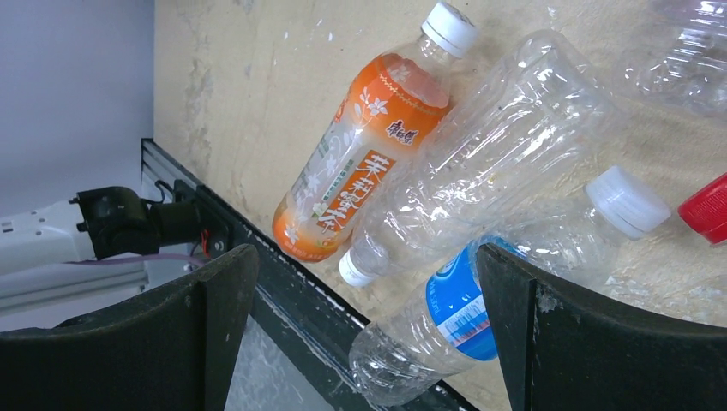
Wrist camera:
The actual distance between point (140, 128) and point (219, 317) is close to 74.8cm.
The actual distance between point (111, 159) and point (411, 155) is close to 70.0cm.
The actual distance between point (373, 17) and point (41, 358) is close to 30.4cm.
